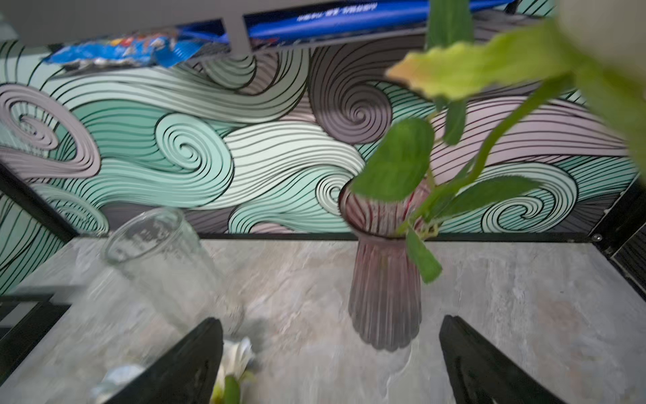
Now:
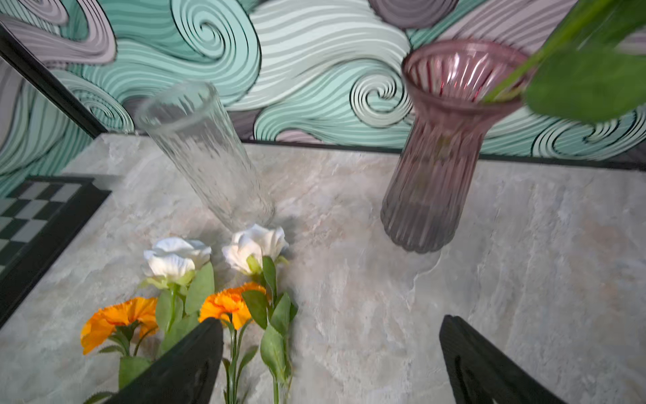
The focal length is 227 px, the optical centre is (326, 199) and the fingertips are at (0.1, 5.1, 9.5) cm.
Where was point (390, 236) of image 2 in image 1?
[359, 334]
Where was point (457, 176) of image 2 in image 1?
[405, 281]
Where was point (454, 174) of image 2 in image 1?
[402, 279]
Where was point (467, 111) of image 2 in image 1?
[394, 238]
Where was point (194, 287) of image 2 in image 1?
out of view
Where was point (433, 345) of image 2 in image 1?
out of view
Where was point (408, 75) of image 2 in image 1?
[345, 206]
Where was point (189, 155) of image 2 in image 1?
[151, 280]
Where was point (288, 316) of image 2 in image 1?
out of view
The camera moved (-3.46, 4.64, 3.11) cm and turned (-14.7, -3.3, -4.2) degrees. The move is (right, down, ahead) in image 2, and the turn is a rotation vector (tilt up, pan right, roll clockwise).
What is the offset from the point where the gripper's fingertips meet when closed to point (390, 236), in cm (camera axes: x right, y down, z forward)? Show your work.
Match in image 1: (359, 334)
Lens distortion: small, but non-square pixels can throw off triangulation
Depth by eye ≈ 33.1 cm
Right of the camera ≈ 9.3 cm
Down from the camera ≈ 5.0 cm
Offset = (right, down, depth) − fingertips = (9.3, 5.0, 33.1) − (0.1, 5.1, 9.5) = (9.2, -0.1, 23.6) cm
Between the fingers? no
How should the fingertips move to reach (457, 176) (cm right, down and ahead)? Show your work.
Match in image 1: (405, 281)
Lens distortion: small, but non-square pixels can throw off triangulation
Depth by eye ≈ 23.3 cm
Right of the camera ≈ 13.4 cm
Down from the camera ≈ -2.2 cm
Offset = (right, down, depth) − fingertips = (13.4, -2.2, 23.3) − (0.1, 5.1, 9.5) = (13.3, -7.3, 13.8) cm
Between the fingers? no
